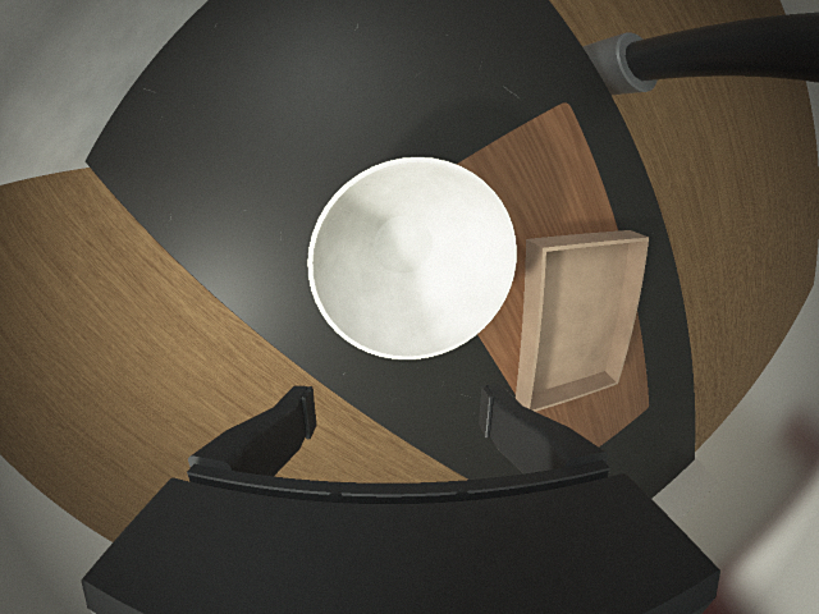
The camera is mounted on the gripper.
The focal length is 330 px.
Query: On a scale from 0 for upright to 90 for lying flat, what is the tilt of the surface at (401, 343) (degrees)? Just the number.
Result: 21
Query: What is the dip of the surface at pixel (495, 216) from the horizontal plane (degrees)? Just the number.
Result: 72
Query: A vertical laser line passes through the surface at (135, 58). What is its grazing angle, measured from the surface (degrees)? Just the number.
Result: 0
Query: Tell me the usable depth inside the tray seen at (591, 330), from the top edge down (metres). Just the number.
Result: 0.04
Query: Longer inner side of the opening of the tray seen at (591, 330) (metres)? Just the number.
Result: 0.25
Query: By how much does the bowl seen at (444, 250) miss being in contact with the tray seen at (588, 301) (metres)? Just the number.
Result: 0.07
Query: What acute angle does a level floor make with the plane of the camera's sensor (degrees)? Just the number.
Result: 27
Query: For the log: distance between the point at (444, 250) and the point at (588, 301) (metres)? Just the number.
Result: 0.25
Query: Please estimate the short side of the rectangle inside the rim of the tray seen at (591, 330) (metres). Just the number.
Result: 0.18
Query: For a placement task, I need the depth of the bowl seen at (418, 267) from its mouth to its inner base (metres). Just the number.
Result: 0.08
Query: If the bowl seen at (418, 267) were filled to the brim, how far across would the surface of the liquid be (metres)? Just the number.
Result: 0.19
